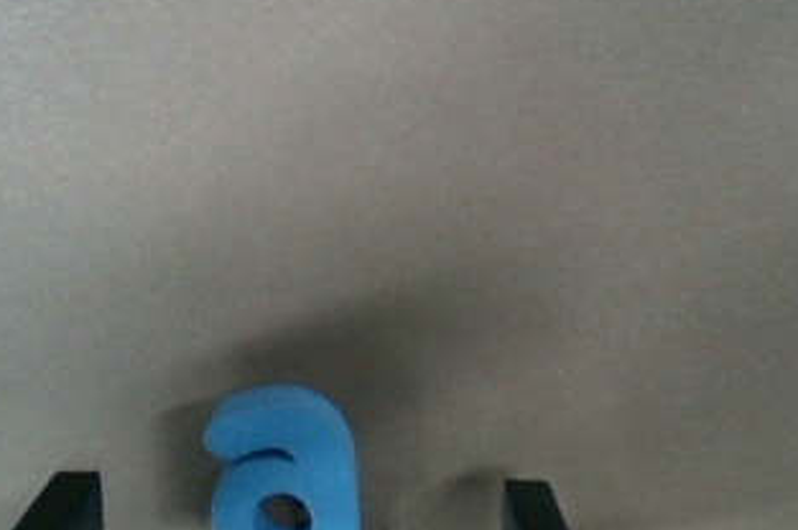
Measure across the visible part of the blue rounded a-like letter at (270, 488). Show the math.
Physical size ≈ 2.3 cm
Endpoints: (214, 494), (357, 481)
Apparent size = √((357 - 214)² + (494 - 481)²) = 144 px
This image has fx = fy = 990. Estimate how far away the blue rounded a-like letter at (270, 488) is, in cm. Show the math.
Depth = focal length · physical size / apparent size = 990 · 2.3 / 144 = 15.8 cm
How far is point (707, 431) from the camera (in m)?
0.158
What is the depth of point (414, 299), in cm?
15.7
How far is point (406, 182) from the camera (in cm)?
15.3
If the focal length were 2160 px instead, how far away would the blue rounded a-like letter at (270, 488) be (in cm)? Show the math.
Depth = focal length · physical size / apparent size = 2160 · 2.3 / 144 = 34.5 cm
